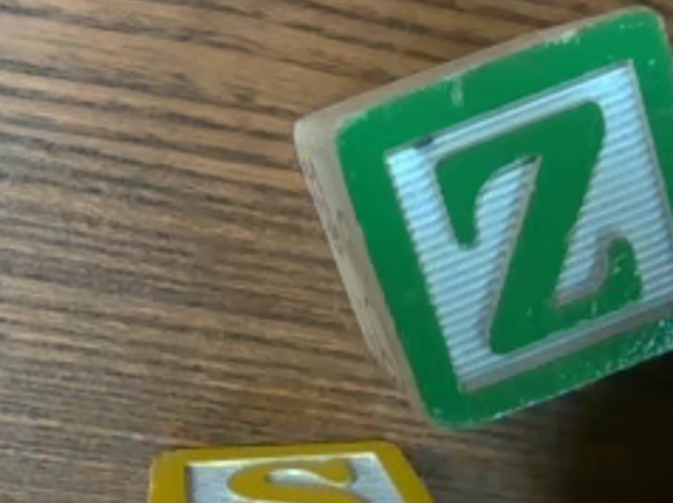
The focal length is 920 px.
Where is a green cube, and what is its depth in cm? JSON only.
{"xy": [501, 173], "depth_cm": 7.8}
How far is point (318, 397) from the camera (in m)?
0.114
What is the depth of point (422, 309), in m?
0.081
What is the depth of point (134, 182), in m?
0.105
